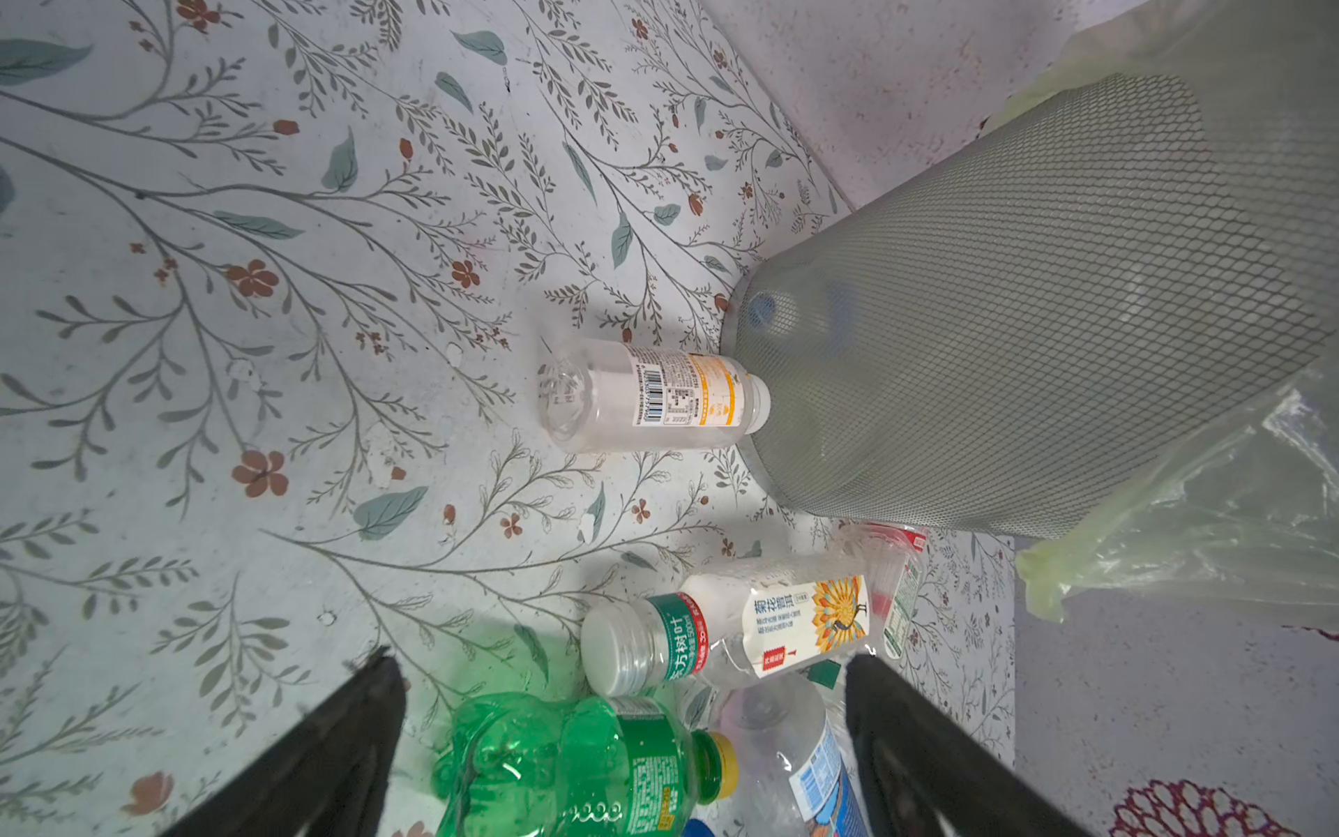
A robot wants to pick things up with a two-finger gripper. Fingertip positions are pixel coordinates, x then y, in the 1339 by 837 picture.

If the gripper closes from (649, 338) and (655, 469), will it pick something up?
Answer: Yes

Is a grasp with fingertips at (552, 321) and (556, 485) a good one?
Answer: No

